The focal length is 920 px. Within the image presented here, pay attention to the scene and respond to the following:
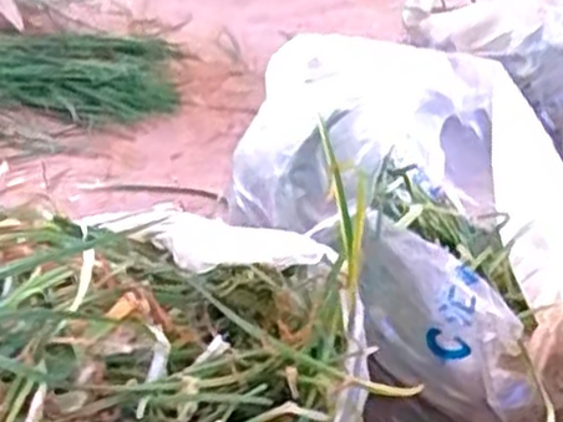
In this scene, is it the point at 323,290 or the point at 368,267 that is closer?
the point at 323,290

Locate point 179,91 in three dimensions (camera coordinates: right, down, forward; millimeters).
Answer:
(-258, -304, 2340)

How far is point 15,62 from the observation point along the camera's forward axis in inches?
84.77

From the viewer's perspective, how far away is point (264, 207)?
1.113 meters

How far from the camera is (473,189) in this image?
1.573 meters

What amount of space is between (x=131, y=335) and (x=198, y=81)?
1736 millimetres

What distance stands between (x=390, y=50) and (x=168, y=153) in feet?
2.539

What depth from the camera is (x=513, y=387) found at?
1.015 m

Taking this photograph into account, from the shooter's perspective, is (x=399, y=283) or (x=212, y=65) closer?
(x=399, y=283)

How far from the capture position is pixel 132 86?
2.110 metres

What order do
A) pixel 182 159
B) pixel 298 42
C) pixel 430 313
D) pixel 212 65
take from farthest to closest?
pixel 212 65 → pixel 182 159 → pixel 298 42 → pixel 430 313

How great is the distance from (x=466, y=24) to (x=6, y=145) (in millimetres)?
1036

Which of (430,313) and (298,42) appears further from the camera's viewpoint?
(298,42)

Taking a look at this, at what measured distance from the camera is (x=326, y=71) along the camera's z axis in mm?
1314

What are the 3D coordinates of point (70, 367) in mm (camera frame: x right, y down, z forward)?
(-150, 111, 648)

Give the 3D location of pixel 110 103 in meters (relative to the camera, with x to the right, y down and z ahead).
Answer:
(-0.400, -0.250, 2.139)

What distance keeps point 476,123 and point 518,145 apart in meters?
0.133

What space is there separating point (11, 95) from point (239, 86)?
24.98 inches

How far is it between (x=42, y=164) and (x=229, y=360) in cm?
126.5

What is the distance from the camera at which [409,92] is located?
1.388 metres

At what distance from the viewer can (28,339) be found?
0.635m

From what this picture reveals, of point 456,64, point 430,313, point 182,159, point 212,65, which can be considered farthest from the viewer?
point 212,65

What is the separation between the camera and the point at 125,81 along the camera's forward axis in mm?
2127
